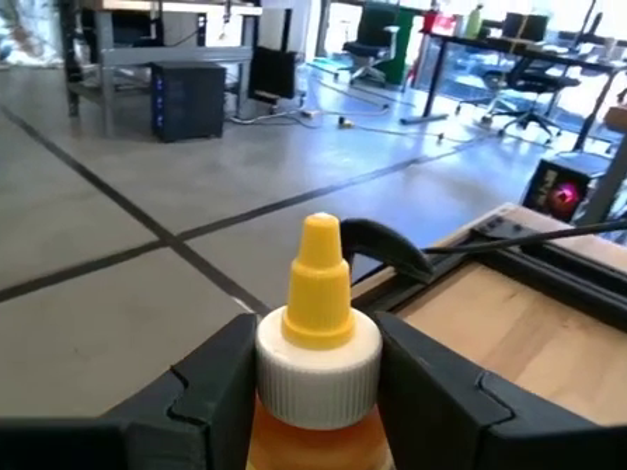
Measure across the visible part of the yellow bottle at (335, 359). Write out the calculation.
Real size ≈ 2.4 cm
Edges: (258, 359), (379, 359)
Apparent size = 379 - 258 = 121 px
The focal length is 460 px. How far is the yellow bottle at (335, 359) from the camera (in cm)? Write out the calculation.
Depth = focal length · real size / apparent size = 460 · 2.4 / 121 = 9.1 cm
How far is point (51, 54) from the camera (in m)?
4.252
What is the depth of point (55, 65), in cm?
435.0
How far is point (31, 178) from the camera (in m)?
2.360
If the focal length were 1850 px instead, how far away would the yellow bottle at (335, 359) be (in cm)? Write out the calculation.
Depth = focal length · real size / apparent size = 1850 · 2.4 / 121 = 36.7 cm
